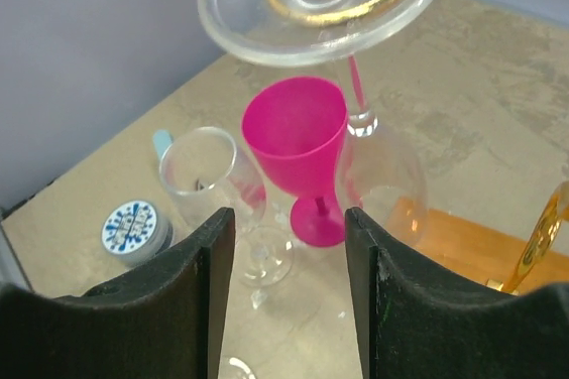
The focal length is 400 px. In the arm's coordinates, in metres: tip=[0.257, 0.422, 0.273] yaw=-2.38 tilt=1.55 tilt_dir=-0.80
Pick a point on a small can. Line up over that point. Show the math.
Small can: pixel (137, 233)
Where the gripper would land: (348, 363)
Gap right in the picture: about -0.190 m
Gap up in the picture: about 0.109 m
Picture right, in the arm's axes = (cos(yaw), sin(yaw)) = (cos(-2.38), sin(-2.38)) = (-0.724, -0.690)
Picture up, in the arm's axes = (-sin(yaw), cos(yaw)) = (0.690, -0.724)
Move = gap right * picture right + gap up * picture up = -0.190 * (-0.724, -0.690) + 0.109 * (0.690, -0.724) = (0.213, 0.052) m
Goal = tip + move = (0.257, 0.422) + (0.213, 0.052) = (0.470, 0.474) m
Length of the move = sqrt(0.213^2 + 0.052^2) = 0.219 m
Lined up to begin with (within 0.02 m)? 0.219 >= 0.02, so no
